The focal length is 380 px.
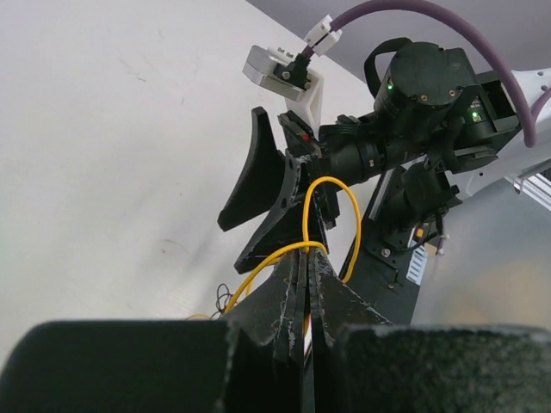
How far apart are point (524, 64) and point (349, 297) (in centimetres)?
80.7

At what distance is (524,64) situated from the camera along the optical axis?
2.225 ft

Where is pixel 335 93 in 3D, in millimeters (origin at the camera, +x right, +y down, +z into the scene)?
(116, -217, 710)

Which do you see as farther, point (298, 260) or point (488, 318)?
point (488, 318)

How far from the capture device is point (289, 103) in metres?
0.306

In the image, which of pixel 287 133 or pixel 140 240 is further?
pixel 140 240

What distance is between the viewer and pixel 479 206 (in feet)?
2.341

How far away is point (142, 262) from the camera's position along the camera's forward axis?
0.489m

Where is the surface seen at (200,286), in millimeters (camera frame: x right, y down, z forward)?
(-97, 105, 498)

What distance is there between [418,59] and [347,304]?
0.245m

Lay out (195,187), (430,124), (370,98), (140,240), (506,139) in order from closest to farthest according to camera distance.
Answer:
(430,124) < (506,139) < (140,240) < (195,187) < (370,98)

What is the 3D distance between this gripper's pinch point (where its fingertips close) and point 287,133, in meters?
0.174

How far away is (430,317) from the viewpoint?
1.906 ft

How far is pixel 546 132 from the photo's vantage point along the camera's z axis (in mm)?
393

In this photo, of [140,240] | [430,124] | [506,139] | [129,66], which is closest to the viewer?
[430,124]

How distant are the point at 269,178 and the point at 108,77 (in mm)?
360

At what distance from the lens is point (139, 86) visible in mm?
589

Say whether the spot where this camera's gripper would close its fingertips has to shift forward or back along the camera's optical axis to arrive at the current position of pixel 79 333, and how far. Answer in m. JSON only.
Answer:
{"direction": "back", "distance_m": 0.114}

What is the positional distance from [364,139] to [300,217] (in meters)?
0.088

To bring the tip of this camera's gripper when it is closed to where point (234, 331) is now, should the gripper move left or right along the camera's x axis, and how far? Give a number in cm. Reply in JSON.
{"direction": "left", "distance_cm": 1.7}

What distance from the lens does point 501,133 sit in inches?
12.20

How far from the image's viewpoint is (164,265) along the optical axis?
0.496 m

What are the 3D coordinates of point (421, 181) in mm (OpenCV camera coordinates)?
(213, -37, 526)

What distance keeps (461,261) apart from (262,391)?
68.7 centimetres

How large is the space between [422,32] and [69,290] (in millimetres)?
712

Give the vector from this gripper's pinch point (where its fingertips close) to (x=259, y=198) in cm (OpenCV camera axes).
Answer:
(-2.8, -2.8, 22.6)

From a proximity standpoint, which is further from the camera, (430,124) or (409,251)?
(409,251)
